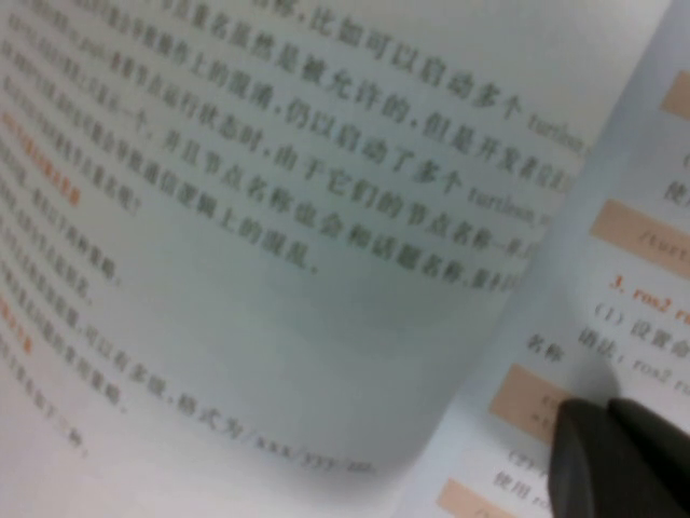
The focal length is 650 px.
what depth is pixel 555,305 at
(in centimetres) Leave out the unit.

12.4

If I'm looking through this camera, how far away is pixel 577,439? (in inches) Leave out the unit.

4.1

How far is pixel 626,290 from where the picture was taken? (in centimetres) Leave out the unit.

12.1

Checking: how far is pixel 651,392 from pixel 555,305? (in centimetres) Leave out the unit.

2.3

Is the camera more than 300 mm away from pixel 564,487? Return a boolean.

False

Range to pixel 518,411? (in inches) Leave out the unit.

5.1

